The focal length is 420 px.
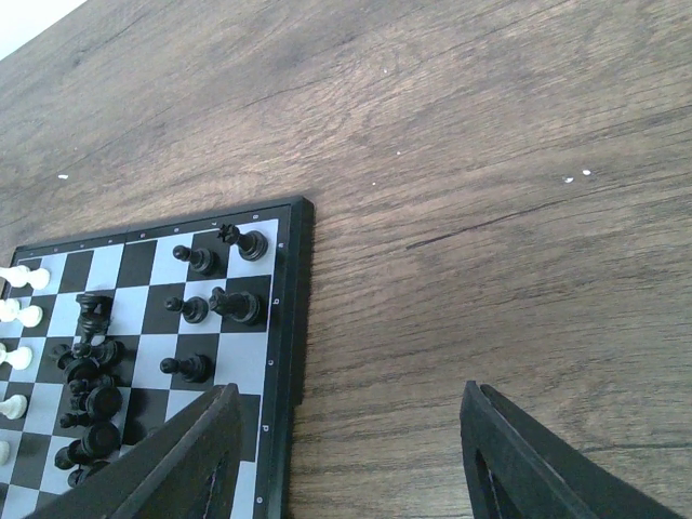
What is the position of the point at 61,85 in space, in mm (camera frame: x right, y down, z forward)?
(-299, -183, 441)

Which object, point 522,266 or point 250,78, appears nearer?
point 522,266

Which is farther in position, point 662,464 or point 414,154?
point 414,154

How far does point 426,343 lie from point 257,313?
9.0 cm

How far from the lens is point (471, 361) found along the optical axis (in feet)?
0.627

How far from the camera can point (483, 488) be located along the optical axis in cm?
8.4

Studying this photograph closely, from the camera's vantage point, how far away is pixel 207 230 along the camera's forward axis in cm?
26.3

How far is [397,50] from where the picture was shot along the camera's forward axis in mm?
261

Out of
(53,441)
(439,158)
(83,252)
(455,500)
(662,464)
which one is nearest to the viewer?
(662,464)

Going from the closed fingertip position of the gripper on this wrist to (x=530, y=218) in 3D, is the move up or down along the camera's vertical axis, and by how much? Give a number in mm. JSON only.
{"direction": "up", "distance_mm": 53}

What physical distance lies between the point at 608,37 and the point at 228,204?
0.235 meters

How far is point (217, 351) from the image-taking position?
0.233 m

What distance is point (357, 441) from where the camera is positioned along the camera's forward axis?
20.3 cm

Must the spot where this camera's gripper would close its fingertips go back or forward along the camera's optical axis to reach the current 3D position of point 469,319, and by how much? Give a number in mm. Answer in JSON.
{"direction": "forward", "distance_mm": 102}

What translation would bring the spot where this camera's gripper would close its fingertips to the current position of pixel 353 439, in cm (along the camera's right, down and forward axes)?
(0.3, 5.3, 10.9)

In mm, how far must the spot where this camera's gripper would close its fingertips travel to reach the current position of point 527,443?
41

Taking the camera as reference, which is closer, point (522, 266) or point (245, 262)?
point (522, 266)

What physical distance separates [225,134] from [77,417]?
206 millimetres

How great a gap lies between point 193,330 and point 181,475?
0.621 feet

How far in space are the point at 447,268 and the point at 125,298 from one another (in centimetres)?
20.8

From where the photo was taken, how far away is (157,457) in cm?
6.2

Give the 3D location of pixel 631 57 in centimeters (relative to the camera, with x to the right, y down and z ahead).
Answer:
(13.7, -9.6, 19.9)

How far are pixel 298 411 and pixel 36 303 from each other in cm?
23.7

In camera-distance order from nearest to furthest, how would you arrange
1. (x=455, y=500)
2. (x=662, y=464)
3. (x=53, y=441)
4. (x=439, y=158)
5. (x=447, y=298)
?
(x=662, y=464) < (x=455, y=500) < (x=447, y=298) < (x=439, y=158) < (x=53, y=441)

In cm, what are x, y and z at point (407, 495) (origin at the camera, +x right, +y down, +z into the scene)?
(2.8, 10.5, 18.7)

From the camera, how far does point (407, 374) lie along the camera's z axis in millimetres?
202

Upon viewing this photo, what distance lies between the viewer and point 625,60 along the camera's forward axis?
0.200 meters
